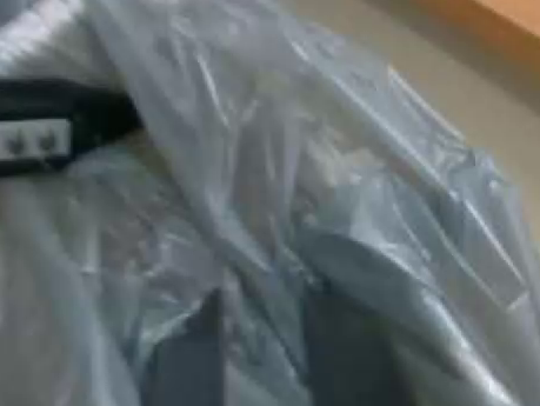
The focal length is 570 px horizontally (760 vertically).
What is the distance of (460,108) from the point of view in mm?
329

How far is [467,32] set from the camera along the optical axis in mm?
311

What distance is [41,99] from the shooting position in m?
0.166

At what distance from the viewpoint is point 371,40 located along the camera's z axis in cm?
36.0

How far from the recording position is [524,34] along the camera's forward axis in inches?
11.19

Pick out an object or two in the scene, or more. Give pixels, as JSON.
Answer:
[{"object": "bag", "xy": [268, 387]}]

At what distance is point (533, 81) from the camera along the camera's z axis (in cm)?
29.3

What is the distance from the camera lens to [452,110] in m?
0.334

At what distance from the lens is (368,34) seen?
14.18 inches
